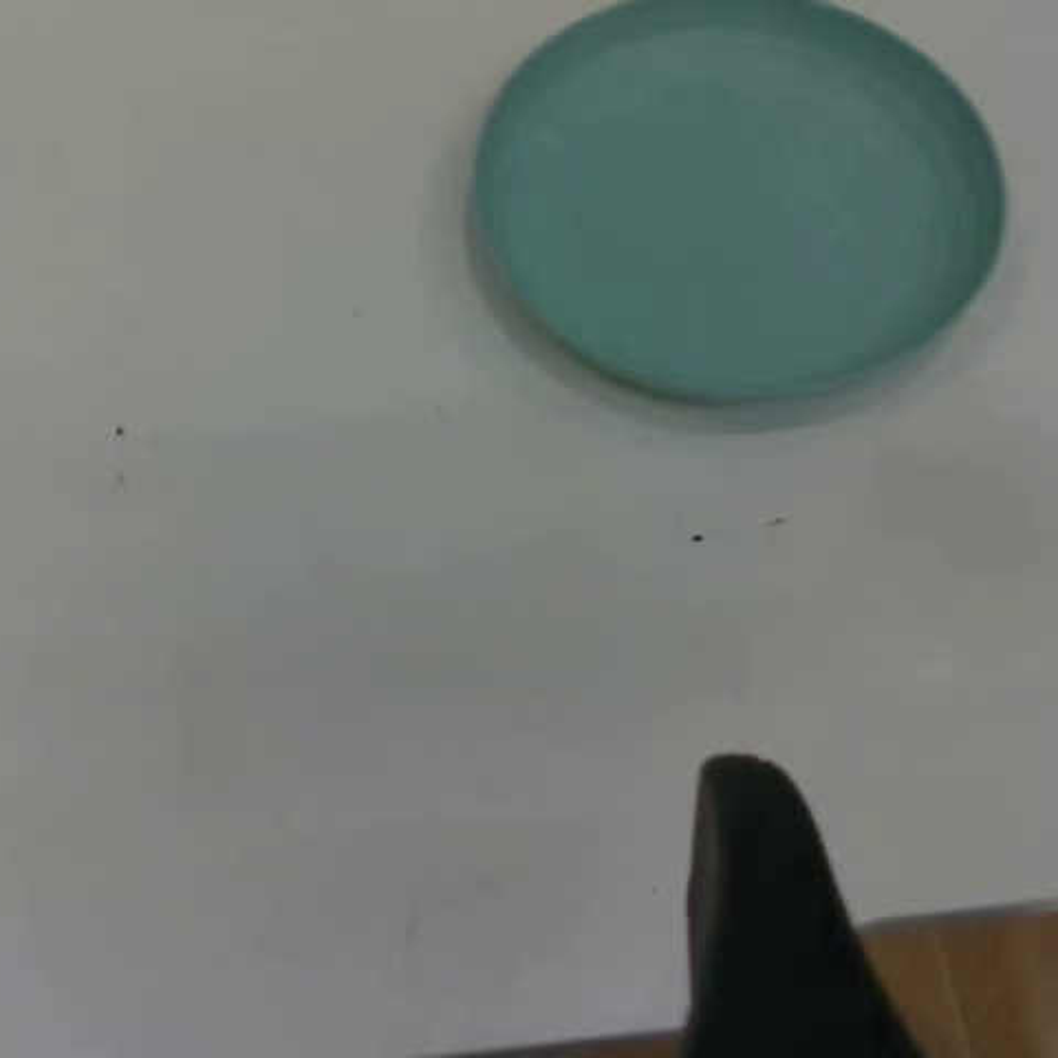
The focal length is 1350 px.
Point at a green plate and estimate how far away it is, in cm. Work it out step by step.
Pixel: (741, 197)
Endpoints: (474, 200), (1003, 200)
Size in pixels = 1003 − 474 = 529 px
Actual size ≈ 20.2 cm
Distance = focal length × actual size / size in pixels = 1350 × 20.2 / 529 = 51.6 cm
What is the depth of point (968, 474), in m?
0.478
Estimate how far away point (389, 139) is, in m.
0.552
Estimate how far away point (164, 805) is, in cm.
43.4
